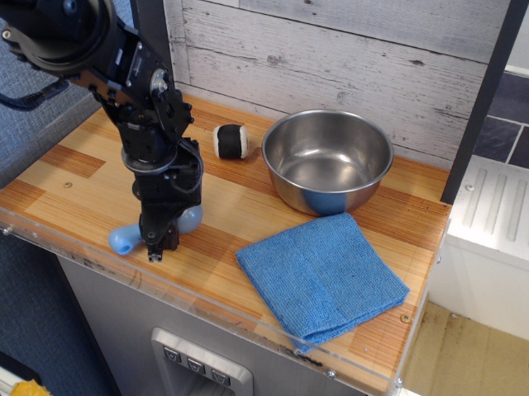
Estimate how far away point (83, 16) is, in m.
0.226
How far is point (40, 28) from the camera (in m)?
0.210
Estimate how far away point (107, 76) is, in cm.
26.6
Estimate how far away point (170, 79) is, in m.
0.313
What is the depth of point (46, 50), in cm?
23.0
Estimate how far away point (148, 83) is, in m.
0.296
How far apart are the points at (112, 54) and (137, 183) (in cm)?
12.7
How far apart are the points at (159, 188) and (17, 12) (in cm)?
19.0
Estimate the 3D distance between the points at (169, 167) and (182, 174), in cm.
1.1
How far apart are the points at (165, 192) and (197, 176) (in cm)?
3.0
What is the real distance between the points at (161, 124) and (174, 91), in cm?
2.3
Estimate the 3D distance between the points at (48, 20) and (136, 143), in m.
0.145
